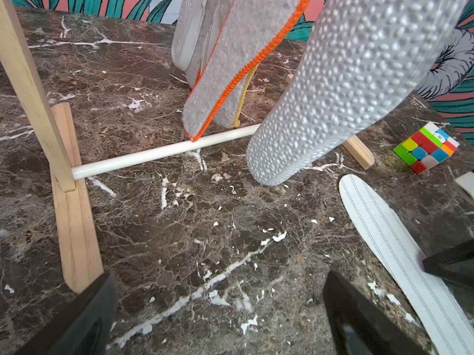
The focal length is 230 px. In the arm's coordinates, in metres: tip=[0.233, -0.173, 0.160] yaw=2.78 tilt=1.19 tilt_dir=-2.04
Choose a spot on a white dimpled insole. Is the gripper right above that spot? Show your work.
White dimpled insole: pixel (393, 8)
Spot straight below the gripper: (172, 327)
Offset right in the picture: about 0.081 m
Offset up in the picture: about 0.118 m
Picture right, in the arm's axes = (cos(yaw), sin(yaw)) = (cos(2.78), sin(2.78)) = (-0.935, 0.354)
Picture up, in the arm's axes = (-sin(yaw), cos(yaw)) = (-0.354, -0.935)
Move = offset right * picture right + offset up * picture up = 0.081 * (-0.935, 0.354) + 0.118 * (-0.354, -0.935) = (-0.118, -0.082) m
Target = tip + move = (0.233, -0.173) + (-0.118, -0.082) = (0.115, -0.255) m
Distance to move = sqrt((-0.118)^2 + (-0.082)^2) = 0.144 m
Lined up (within 0.02 m)? 0.144 >= 0.02, so no
